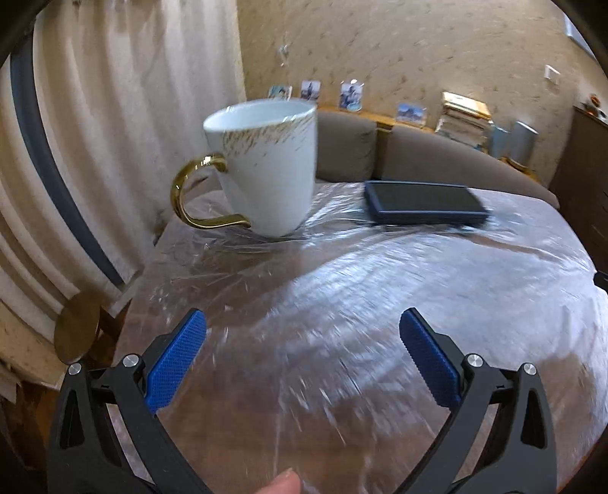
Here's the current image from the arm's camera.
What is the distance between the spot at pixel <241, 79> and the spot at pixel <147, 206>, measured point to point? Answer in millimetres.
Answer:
around 1070 mm
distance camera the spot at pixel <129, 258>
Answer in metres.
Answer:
around 0.986 m
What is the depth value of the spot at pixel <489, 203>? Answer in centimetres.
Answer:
around 26.4 cm
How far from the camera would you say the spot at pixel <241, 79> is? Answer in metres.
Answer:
around 1.279 m
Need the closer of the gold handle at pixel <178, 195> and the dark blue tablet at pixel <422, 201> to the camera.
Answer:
the gold handle
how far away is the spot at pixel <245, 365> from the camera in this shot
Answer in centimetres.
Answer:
around 14.7 cm
